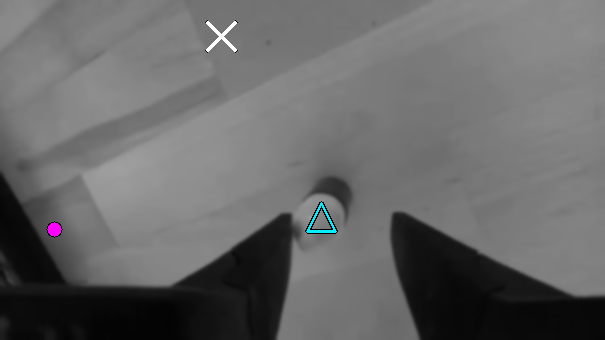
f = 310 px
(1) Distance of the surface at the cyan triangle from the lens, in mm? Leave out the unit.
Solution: 116
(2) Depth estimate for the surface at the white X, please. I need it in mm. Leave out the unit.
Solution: 135
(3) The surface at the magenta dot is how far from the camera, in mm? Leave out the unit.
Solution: 182
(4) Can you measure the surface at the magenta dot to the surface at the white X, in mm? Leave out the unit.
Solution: 155
